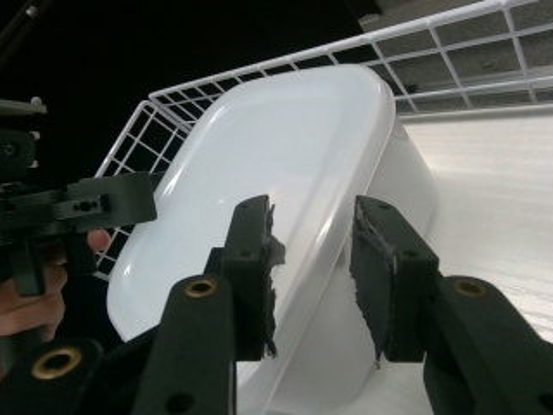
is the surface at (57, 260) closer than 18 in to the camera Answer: Yes.
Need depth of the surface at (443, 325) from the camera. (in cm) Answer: About 6.4 cm.
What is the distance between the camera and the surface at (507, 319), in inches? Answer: About 2.4 in.
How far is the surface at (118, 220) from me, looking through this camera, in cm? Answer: About 16.7 cm.
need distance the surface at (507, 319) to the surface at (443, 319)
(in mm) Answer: About 10 mm.
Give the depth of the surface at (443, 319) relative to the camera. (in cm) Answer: About 6.5 cm.
